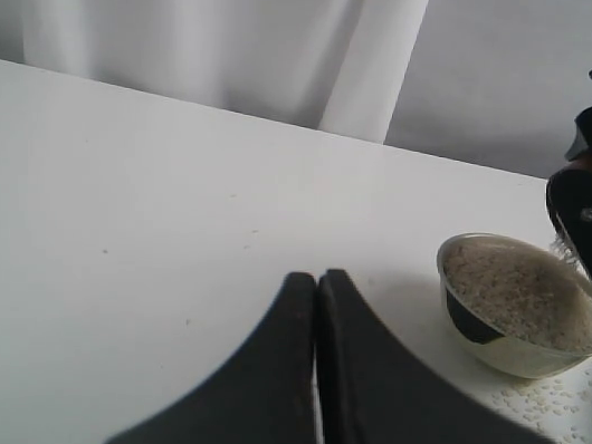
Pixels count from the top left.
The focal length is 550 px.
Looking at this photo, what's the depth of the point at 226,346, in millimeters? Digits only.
365
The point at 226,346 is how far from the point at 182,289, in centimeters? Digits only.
5.9
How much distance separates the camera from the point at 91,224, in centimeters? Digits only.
43.9
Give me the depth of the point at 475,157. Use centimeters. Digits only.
73.2
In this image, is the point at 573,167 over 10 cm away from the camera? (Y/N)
Y
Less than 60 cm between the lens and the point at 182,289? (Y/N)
Y
